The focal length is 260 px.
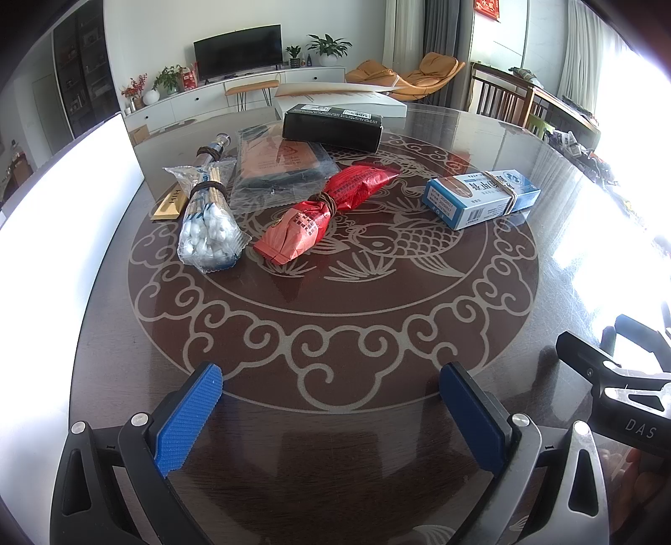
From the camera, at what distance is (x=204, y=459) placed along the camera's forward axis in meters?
0.089

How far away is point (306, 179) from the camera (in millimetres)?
192

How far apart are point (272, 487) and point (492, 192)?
247 millimetres

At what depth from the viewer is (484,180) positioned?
18.4 centimetres

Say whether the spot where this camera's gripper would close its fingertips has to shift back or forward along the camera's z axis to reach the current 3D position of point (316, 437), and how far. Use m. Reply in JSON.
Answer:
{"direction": "back", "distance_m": 0.032}

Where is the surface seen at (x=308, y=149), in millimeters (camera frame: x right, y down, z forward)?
(-21, -142, 229)

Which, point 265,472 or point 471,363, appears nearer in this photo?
point 265,472

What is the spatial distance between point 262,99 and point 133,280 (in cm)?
264.2

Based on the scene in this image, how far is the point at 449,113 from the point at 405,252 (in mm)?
478

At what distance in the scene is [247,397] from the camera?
4.27 inches

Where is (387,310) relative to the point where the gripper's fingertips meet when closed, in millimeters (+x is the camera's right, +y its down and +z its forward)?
(32, -25, 5)

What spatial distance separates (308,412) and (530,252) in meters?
0.204

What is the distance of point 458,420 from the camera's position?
8.5 cm

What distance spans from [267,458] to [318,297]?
0.282 feet

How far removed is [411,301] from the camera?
0.454ft

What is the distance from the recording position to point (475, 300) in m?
0.138

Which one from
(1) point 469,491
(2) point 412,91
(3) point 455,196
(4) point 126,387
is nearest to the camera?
(1) point 469,491

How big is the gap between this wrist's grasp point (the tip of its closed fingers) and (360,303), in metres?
0.034

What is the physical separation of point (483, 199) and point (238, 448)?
22.3 cm

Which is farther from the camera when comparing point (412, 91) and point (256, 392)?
point (412, 91)

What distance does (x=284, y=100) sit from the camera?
13.30 inches

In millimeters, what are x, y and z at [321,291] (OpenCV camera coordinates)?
(-4, 0, 143)

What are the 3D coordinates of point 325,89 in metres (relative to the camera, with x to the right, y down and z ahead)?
(-0.006, -0.351, 0.349)

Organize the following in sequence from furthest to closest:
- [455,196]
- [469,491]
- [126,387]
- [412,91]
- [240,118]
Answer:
[412,91]
[240,118]
[455,196]
[126,387]
[469,491]

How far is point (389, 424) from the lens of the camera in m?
0.101

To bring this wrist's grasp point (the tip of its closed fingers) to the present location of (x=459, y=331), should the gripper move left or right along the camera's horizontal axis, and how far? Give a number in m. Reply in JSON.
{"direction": "right", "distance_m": 0.071}
